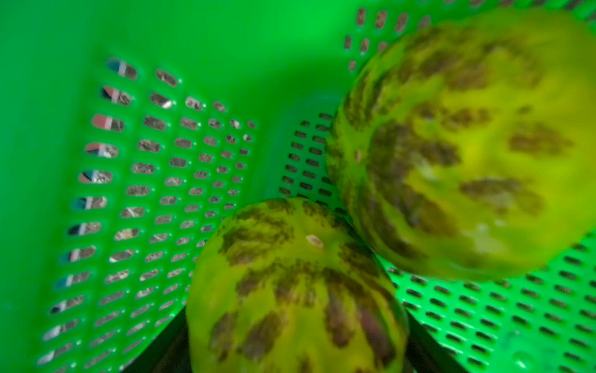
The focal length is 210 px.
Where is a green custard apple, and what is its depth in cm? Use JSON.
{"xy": [292, 305], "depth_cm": 4.9}
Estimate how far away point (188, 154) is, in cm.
8.4
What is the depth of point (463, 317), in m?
0.10
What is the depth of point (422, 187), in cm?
4.9
